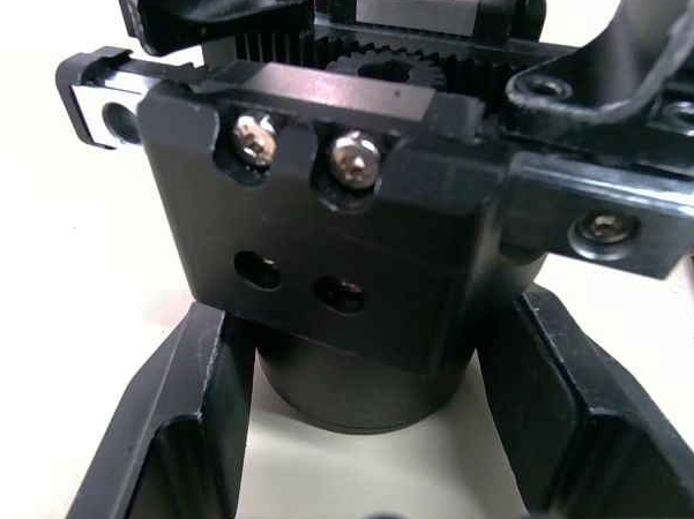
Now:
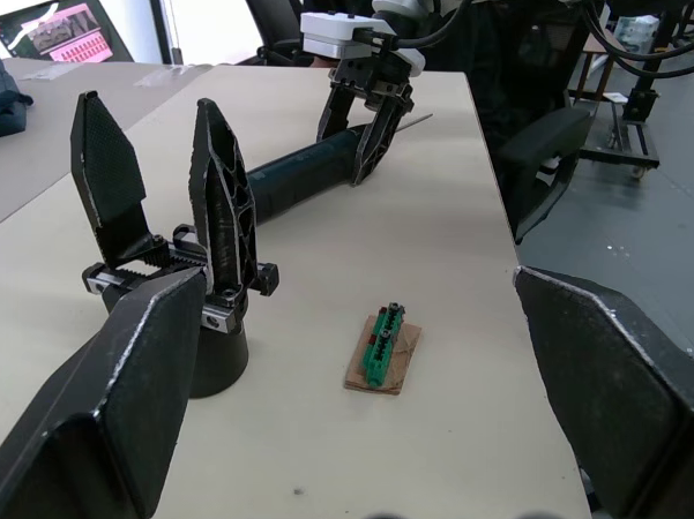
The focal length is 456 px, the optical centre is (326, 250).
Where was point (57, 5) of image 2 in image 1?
out of view
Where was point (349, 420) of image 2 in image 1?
out of view
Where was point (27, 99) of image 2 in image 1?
out of view
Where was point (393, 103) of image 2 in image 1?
out of view
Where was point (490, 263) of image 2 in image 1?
out of view
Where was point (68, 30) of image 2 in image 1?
out of view
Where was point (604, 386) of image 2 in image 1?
on the gripper
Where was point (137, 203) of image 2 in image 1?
out of view
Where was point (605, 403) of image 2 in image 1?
on the gripper
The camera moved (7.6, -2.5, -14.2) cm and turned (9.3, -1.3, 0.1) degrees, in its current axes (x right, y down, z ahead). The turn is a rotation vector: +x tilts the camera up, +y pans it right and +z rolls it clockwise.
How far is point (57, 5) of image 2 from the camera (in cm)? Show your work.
Same point in image 1: out of view, so can't triangulate
Depth ≈ 95.1 cm
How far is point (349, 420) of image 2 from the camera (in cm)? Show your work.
Same point in image 1: out of view, so can't triangulate
Depth ≈ 21.4 cm
